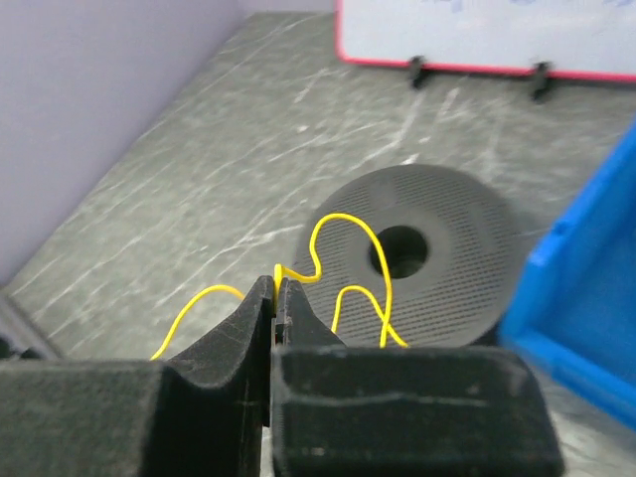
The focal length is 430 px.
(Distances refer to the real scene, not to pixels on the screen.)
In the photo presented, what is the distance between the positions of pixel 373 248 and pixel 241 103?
16.83 inches

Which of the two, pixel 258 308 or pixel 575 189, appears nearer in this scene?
pixel 258 308

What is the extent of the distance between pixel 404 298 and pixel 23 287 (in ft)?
1.98

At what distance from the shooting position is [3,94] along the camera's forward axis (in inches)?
23.66

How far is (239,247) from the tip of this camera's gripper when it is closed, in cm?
39.8

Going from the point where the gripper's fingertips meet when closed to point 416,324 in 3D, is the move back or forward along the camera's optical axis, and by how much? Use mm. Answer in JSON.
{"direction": "forward", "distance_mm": 192}

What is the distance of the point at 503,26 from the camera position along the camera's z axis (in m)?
0.50

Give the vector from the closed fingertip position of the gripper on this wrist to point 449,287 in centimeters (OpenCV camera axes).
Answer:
(11.7, 2.1, 20.0)

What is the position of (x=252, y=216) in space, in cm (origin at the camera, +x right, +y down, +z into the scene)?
(-8.6, -2.9, 56.1)

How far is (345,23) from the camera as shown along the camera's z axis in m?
0.62

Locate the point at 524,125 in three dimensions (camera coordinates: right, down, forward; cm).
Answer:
(23.2, -12.7, 49.6)

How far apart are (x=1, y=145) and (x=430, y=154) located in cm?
61.7

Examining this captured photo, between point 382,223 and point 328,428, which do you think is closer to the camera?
point 328,428

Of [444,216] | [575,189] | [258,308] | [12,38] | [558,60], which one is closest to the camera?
[258,308]

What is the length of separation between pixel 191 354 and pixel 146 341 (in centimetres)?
47.5

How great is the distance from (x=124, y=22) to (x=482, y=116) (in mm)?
599

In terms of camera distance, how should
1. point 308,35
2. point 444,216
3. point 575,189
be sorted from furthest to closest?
point 308,35
point 575,189
point 444,216

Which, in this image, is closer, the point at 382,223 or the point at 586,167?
the point at 382,223

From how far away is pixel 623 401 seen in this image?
282 millimetres

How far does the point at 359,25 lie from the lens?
0.61 meters

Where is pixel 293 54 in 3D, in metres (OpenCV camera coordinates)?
(-0.043, -0.320, 0.743)

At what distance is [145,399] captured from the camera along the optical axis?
0.03 metres

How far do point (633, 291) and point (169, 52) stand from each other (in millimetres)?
793

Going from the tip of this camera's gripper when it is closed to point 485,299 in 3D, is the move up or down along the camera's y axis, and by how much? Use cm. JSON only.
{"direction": "down", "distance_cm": 2.8}

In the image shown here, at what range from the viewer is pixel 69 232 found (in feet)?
2.24

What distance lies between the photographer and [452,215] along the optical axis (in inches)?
15.13

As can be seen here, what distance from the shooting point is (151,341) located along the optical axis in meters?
0.51
